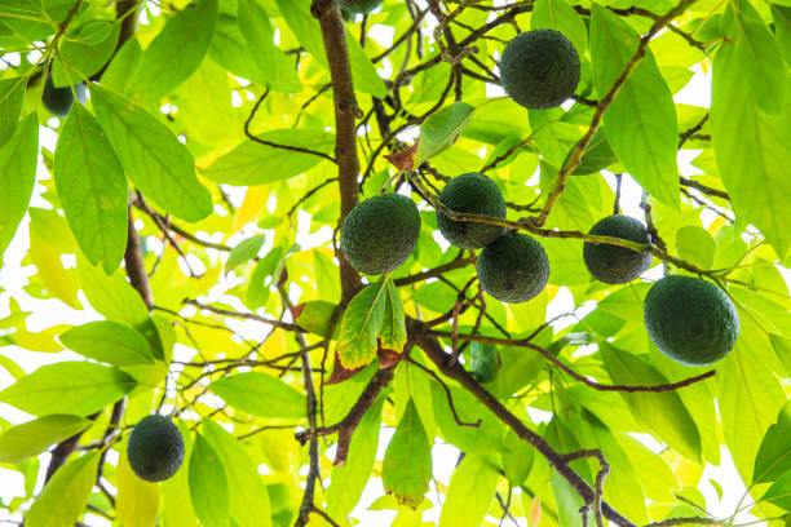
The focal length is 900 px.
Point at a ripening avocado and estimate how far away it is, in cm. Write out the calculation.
Location: (690, 319)
Endpoints: (649, 291), (732, 348)
Span in pixels = √((732 − 649)² + (348 − 291)²) = 101 px
Physical span ≈ 8.2 cm
Depth = focal length × physical span / span in pixels = 900 × 8.2 / 101 = 73.1 cm
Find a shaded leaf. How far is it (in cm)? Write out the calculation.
Location: (92, 189)
Endpoints: (74, 105), (110, 273)
Span in pixels = √((110 − 74)² + (273 − 105)²) = 172 px
Physical span ≈ 15.7 cm
Depth = focal length × physical span / span in pixels = 900 × 15.7 / 172 = 82.2 cm
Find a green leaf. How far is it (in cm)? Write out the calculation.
Location: (635, 107)
Endpoints: (601, 7), (676, 208)
Span in pixels = √((676 − 601)² + (208 − 7)²) = 215 px
Physical span ≈ 17.4 cm
Depth = focal length × physical span / span in pixels = 900 × 17.4 / 215 = 72.8 cm
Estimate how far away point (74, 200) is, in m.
0.813
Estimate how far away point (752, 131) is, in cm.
67.0
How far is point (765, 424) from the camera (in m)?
0.821
